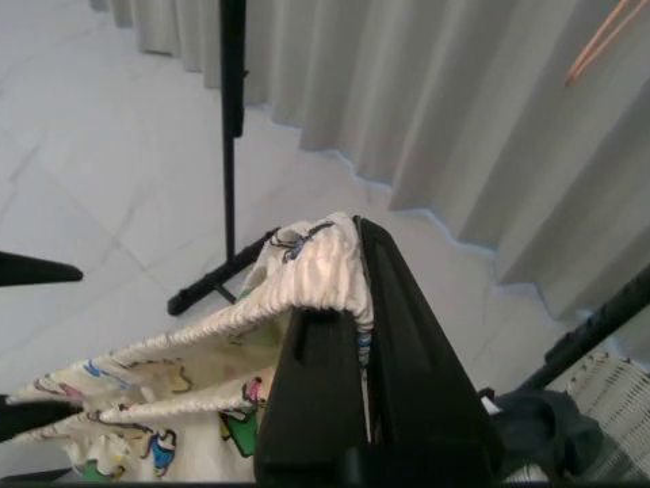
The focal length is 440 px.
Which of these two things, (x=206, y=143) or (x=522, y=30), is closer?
(x=522, y=30)

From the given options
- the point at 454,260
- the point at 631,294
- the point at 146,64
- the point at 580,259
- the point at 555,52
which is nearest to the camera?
the point at 631,294

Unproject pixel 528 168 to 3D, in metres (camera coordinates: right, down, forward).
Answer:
(0.550, -0.203, 1.193)

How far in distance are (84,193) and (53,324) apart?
0.467 meters

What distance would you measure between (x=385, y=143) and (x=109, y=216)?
898 mm

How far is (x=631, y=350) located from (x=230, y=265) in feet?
3.723

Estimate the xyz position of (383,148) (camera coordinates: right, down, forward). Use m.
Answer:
(0.195, -0.319, 1.469)

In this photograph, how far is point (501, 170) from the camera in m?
1.225

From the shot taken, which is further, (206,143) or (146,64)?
(146,64)

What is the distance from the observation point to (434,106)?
1.243m

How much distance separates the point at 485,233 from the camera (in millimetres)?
1393

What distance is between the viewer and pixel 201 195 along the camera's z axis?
1399mm

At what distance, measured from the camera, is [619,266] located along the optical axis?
1117 mm

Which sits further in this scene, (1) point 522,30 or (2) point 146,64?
(2) point 146,64

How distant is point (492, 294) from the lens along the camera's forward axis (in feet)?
4.367

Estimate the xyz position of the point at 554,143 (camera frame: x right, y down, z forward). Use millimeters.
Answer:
(579, -255, 1115)

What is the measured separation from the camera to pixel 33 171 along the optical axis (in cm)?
134.2

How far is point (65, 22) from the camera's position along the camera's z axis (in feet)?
6.416

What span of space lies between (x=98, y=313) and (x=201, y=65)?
119.9 cm

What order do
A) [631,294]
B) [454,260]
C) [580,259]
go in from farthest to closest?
[454,260]
[580,259]
[631,294]

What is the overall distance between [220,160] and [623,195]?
1.185 meters

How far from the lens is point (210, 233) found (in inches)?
51.09

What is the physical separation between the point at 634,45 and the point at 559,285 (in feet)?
2.105
